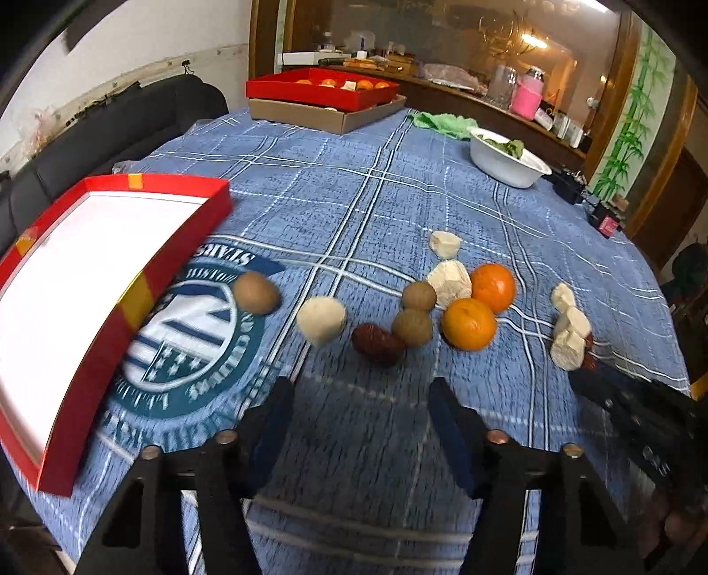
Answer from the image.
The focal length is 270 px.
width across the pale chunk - 3 cm.
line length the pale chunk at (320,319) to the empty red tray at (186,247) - 11 cm.
